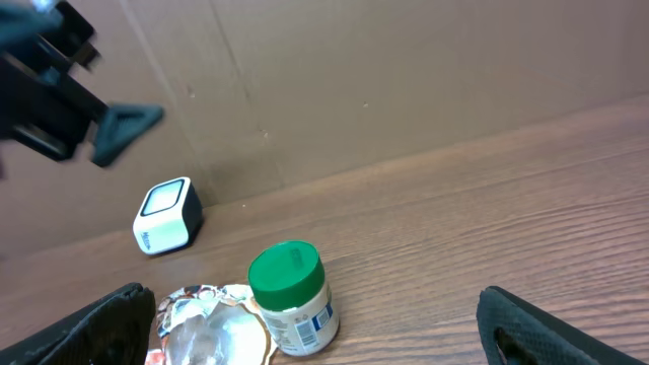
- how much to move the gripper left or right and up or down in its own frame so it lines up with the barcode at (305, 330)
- left 1 cm and down 16 cm
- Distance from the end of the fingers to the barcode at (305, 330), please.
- 21 cm
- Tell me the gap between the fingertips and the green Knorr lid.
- 20 cm
